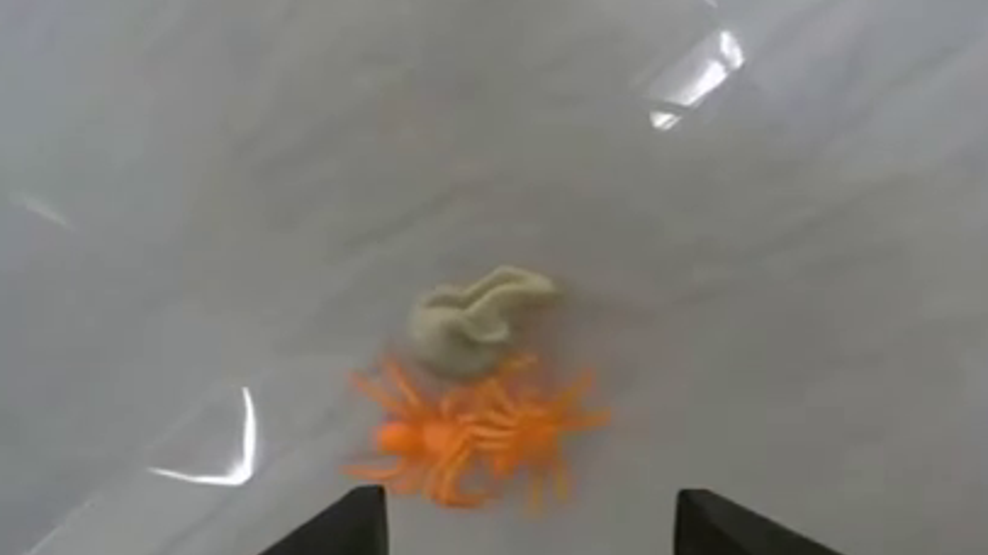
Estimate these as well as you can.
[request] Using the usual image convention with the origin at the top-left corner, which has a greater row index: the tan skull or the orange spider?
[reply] The orange spider
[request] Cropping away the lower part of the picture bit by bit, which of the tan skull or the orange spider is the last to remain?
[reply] The tan skull
